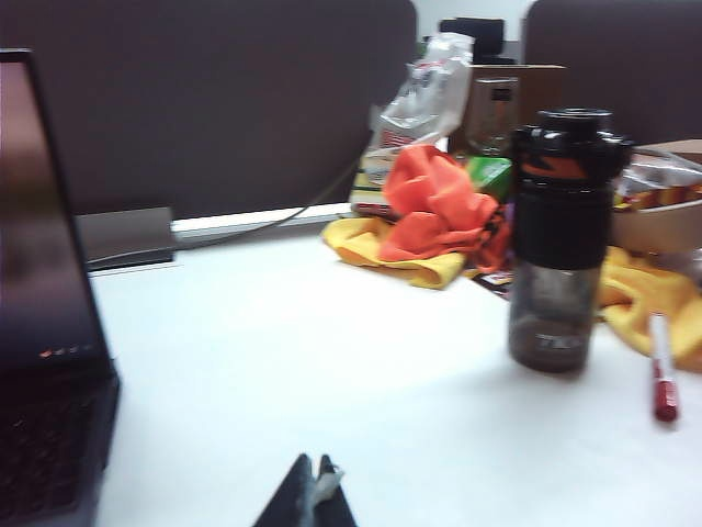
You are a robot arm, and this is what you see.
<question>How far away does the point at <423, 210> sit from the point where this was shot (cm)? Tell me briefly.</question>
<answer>Maybe 66.7 cm.</answer>
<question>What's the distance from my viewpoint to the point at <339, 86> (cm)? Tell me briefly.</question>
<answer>About 79.5 cm.</answer>
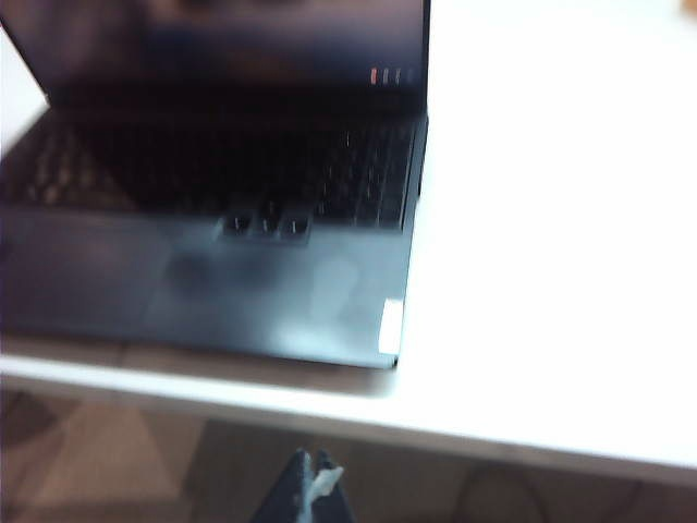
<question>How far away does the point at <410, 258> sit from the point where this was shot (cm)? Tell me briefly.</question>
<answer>Maybe 31.5 cm.</answer>
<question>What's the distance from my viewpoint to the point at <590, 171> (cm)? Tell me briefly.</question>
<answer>About 38.0 cm.</answer>
